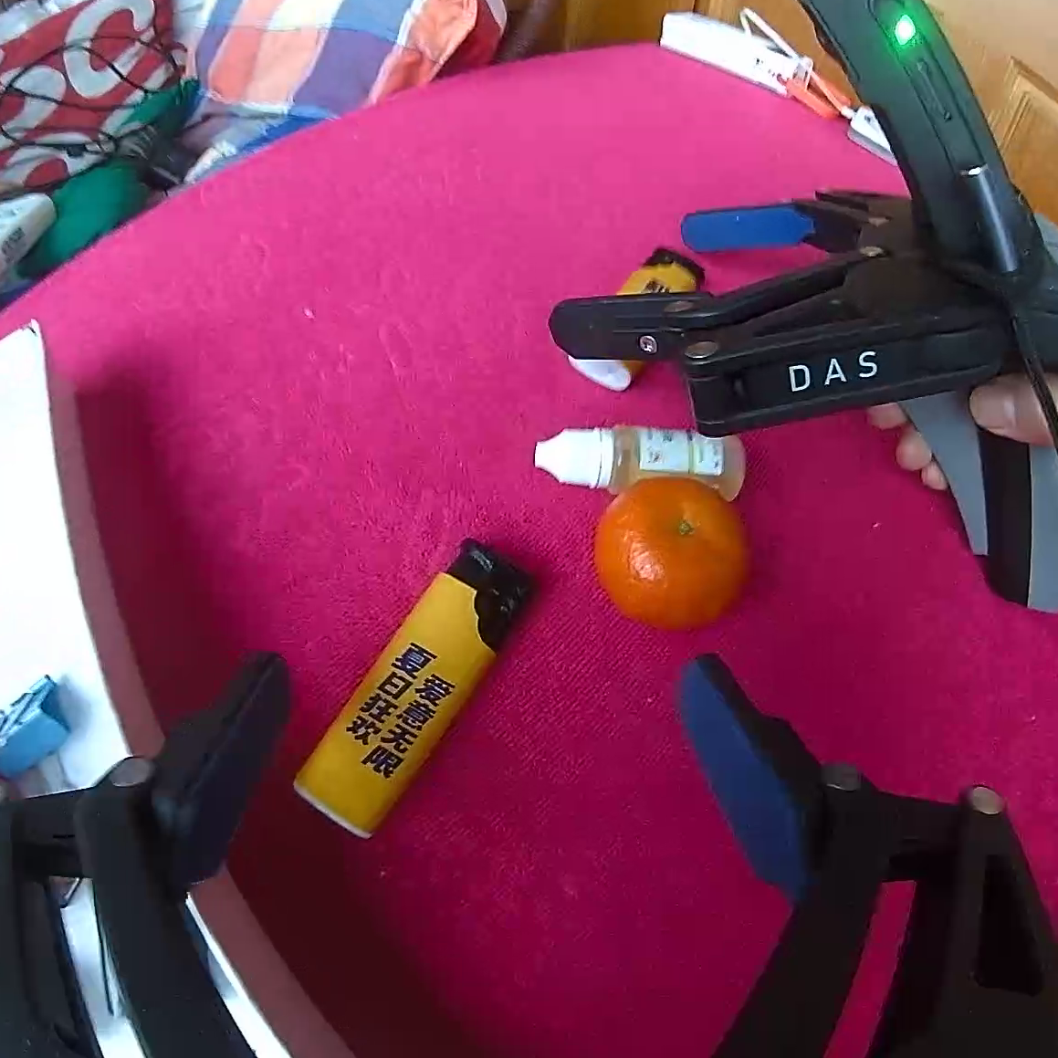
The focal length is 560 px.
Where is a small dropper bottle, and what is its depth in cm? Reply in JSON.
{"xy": [638, 458], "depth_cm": 15.3}
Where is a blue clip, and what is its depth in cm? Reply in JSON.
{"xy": [31, 729], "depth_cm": 11.3}
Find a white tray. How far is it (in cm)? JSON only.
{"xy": [63, 487], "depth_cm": 12.3}
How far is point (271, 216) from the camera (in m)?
0.238
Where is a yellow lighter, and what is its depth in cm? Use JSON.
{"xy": [412, 688], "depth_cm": 12.9}
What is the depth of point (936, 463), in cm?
15.7
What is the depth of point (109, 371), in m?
0.191
